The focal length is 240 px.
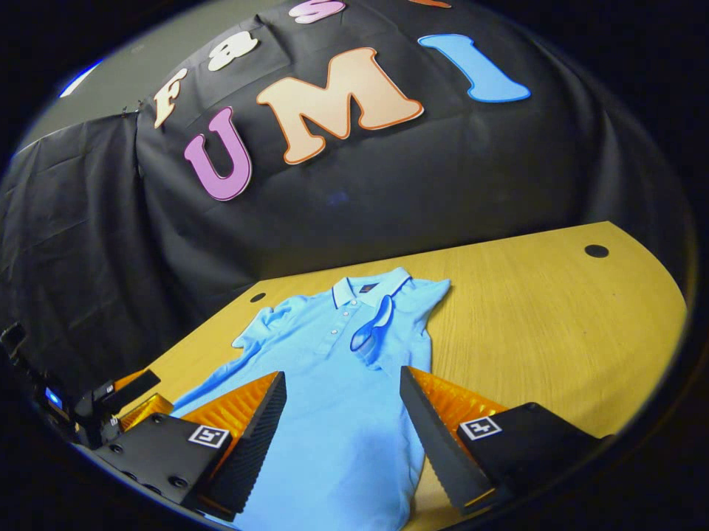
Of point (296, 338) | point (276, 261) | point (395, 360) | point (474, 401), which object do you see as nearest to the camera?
point (474, 401)

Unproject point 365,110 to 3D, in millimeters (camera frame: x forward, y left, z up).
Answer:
(432, -32, 406)

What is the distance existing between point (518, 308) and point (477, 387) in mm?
142

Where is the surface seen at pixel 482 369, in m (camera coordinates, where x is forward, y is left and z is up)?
(0.197, -0.136, -0.121)

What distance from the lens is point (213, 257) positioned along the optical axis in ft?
2.58

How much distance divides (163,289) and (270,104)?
89.8cm

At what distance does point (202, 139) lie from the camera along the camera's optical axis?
1.767ft

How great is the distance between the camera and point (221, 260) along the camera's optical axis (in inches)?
30.67

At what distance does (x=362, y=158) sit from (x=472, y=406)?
543mm

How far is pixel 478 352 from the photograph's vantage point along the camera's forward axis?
0.22 m

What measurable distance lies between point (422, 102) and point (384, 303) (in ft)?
1.61

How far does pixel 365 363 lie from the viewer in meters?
0.27

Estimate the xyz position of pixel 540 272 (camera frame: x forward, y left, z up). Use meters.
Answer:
(0.300, -0.308, -0.010)

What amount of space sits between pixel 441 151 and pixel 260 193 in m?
0.49

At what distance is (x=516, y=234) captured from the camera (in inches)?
18.28

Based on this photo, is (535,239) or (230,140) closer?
(535,239)

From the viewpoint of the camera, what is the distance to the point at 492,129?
0.36m

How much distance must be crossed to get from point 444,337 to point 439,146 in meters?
0.43

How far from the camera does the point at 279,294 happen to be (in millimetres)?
625

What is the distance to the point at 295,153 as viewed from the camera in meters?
0.52

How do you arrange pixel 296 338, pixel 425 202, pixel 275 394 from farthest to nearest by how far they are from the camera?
pixel 425 202
pixel 296 338
pixel 275 394

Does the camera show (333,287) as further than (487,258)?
Yes

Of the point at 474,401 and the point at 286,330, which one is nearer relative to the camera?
the point at 474,401
